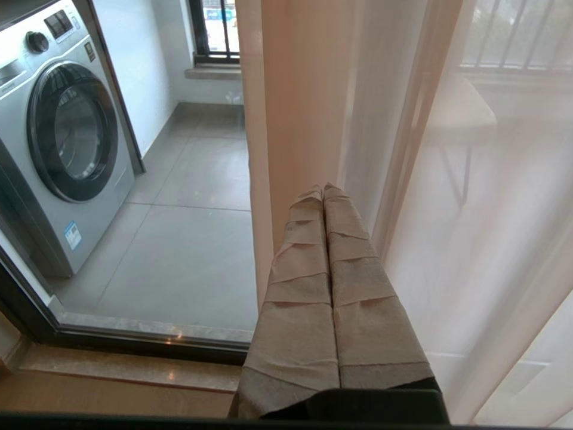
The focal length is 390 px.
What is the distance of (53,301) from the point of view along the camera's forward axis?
1247 millimetres

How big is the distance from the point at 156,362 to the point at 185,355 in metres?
0.089

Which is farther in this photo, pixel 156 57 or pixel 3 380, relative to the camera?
pixel 156 57

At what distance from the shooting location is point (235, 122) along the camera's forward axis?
195.6 centimetres

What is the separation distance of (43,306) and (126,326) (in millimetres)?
248

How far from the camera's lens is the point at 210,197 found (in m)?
1.633

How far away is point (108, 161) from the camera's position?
4.727 ft

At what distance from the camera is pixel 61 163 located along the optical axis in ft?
3.945

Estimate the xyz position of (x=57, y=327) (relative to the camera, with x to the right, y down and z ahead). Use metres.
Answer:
(-0.706, 0.349, 1.180)

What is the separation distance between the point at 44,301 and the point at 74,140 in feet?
1.697

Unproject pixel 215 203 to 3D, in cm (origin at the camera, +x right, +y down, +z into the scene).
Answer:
(-29.2, -4.5, 161.1)

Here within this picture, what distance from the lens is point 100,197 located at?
1436 mm

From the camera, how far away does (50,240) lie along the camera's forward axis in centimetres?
123.4

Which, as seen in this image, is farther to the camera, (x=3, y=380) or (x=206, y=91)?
(x=206, y=91)

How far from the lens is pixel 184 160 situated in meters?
1.791

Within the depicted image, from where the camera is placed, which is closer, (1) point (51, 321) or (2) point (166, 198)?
(1) point (51, 321)

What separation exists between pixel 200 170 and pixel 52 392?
100.0 cm

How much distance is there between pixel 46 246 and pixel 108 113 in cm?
52.2

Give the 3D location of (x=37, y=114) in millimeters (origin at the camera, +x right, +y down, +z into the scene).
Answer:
(-709, -286, 1094)

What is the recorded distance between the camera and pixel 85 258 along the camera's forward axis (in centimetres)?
140.4

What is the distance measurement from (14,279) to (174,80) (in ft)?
4.110
